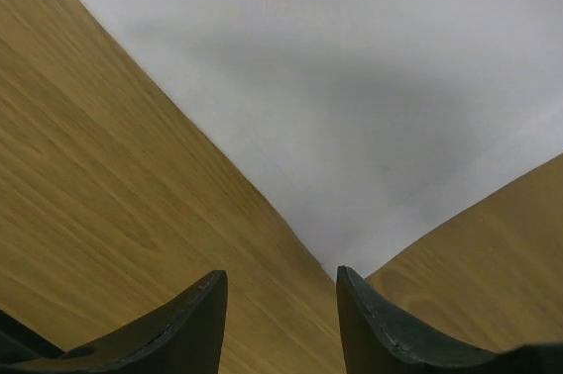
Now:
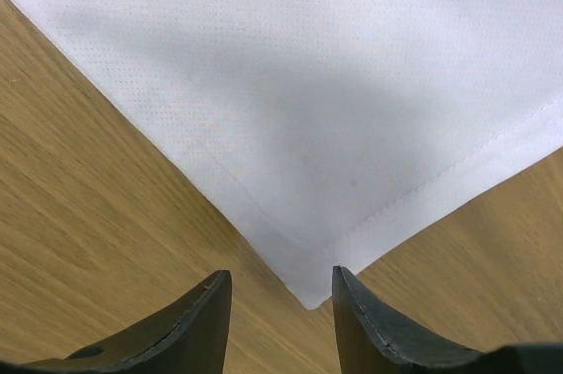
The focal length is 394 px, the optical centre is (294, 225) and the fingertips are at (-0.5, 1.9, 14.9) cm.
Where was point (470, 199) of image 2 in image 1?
[503, 185]
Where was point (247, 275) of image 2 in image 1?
[288, 257]
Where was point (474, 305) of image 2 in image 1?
[516, 297]
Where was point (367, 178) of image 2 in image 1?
[398, 164]
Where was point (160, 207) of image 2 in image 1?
[211, 192]
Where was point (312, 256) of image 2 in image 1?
[348, 239]
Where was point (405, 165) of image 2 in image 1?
[437, 151]
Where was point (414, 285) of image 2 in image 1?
[451, 272]
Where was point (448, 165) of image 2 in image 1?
[481, 150]
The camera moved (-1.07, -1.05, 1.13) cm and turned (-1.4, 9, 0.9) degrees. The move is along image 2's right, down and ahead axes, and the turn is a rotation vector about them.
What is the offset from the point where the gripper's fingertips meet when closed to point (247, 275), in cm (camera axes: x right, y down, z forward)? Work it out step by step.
In image 1: (288, 257)
Lens distortion: small
With the camera's turn undone = (288, 257) rotated by (1.4, -9, -0.9) degrees = (226, 248)
Shift in y = 248 - 275 = -27 px
Pixels from centre = 248 - 225 = 23 px
Depth = (focal length · move down - pixels from centre · move ahead) / shift = (394 · (-1.05) - 23 · 1.13) / (-27) = (-413.7 - 25.99) / (-27) = -439.69 / (-27) = 16.3 cm
Right of the camera = (x - centre x) · depth / focal length = (247 - 294) · 16.3 / 394 = -1.9 cm
Down from the camera = (y - centre y) · depth / focal length = (275 - 225) · 16.3 / 394 = 2.1 cm
Offset = (right, down, depth) - fingertips = (-1.9, 2.1, 16.3) - (-0.5, 1.9, 14.9) = (-1.4, 0.2, 1.4) cm
If I closed now, would that point be between the fingertips? maybe
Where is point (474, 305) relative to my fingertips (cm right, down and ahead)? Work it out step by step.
In image 1: (516, 297)
Lens distortion: small
With the camera's turn undone = (516, 297) rotated by (1.4, -9, -0.9) degrees = (441, 280)
Shift in x = 441 - 474 = -33 px
Pixels from centre = 441 - 294 = 147 px
Depth = (focal length · move right - pixels from centre · move ahead) / shift = (394 · (-1.07) - 147 · 1.13) / (-33) = (-421.58 - 166.11) / (-33) = -587.69 / (-33) = 17.8 cm
Right of the camera = (x - centre x) · depth / focal length = (474 - 294) · 17.8 / 394 = 8.1 cm
Down from the camera = (y - centre y) · depth / focal length = (305 - 225) · 17.8 / 394 = 3.6 cm
Offset = (right, down, depth) - fingertips = (8.1, 3.6, 17.8) - (-0.5, 1.9, 14.9) = (8.6, 1.7, 2.9) cm
If I closed now, would that point be between the fingertips? no
